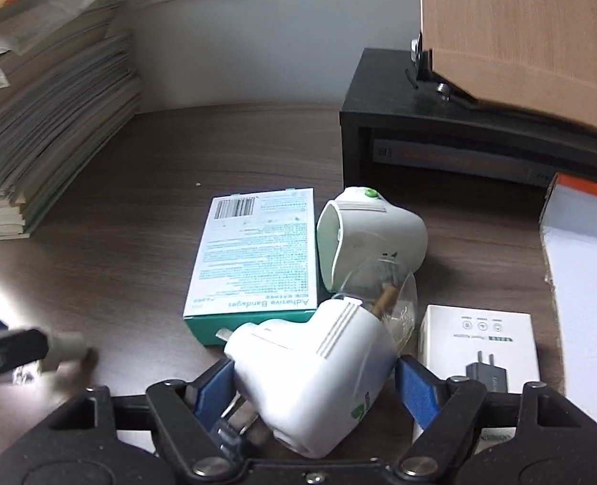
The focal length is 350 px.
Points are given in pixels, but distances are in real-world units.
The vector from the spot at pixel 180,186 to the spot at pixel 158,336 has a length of 161 mm.
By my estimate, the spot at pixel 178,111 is 466 mm from the camera.
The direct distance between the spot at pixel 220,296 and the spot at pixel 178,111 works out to 384 mm.
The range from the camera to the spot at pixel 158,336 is 200 mm.
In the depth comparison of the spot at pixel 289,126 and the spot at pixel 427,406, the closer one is the spot at pixel 427,406.
